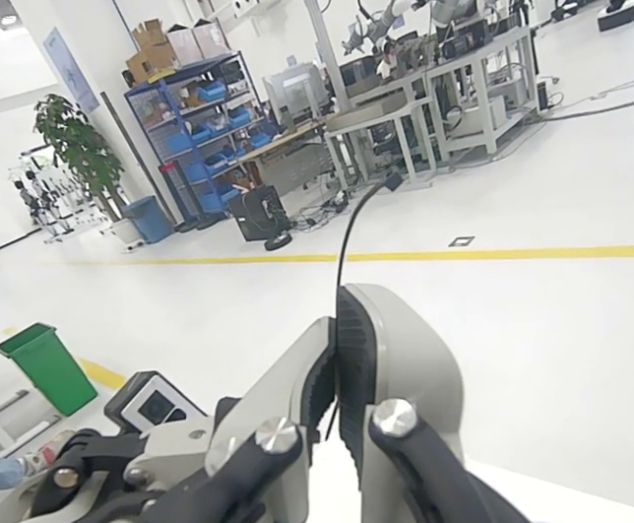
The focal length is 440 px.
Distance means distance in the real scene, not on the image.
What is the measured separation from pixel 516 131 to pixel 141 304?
11.569 ft

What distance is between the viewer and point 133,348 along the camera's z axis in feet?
9.416

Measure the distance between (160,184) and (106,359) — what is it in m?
2.475

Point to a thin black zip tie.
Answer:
(391, 183)

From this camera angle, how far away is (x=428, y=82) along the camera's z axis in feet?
11.831

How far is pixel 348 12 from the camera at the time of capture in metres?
4.365

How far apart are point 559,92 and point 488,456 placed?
13.760ft

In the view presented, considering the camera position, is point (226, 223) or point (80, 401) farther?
point (226, 223)

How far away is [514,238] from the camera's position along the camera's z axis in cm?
226.6

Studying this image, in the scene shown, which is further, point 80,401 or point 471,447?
point 80,401

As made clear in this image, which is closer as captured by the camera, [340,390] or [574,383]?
[340,390]

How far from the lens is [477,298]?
1909 millimetres

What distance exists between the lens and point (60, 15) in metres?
4.325

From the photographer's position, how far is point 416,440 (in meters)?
0.079

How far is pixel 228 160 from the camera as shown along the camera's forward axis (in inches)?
185.43

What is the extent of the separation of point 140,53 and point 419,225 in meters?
3.265

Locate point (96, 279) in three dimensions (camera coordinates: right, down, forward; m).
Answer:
(-2.293, 0.228, 4.694)

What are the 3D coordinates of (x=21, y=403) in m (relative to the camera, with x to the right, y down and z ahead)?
(-1.920, 0.945, 2.841)
